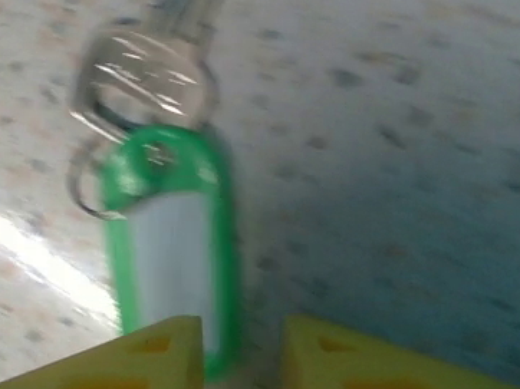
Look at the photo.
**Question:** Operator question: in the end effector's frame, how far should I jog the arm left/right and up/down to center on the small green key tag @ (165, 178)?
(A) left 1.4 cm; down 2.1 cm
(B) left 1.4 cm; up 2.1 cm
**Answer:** B

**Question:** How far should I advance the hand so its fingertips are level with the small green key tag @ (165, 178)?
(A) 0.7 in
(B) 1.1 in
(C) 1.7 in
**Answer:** A

